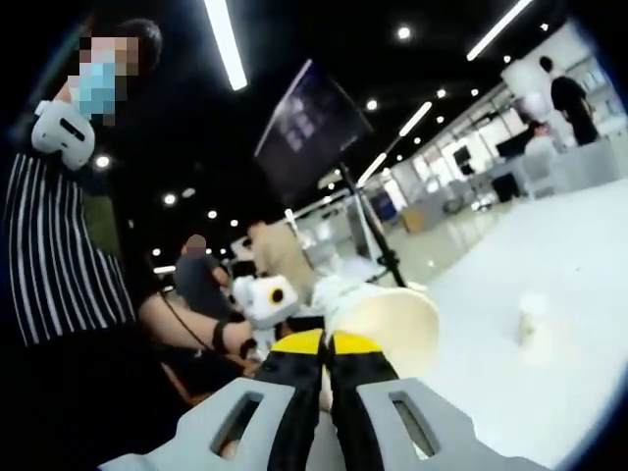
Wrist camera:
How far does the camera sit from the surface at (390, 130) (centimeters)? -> 440.4
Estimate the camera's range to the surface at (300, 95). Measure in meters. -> 0.582
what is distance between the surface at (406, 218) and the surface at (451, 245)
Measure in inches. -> 85.4
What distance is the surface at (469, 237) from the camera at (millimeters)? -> 3059
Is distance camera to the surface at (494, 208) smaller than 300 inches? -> yes
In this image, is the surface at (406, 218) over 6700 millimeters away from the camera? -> no
